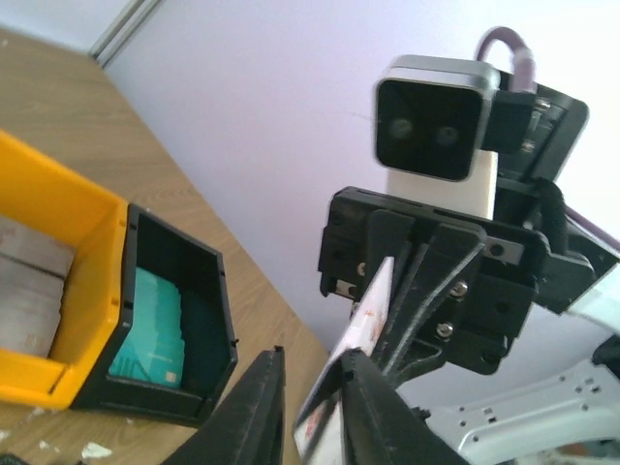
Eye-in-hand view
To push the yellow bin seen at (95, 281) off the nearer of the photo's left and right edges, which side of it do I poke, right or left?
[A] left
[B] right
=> [B]
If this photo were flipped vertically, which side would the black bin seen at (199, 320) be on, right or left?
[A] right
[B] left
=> [B]
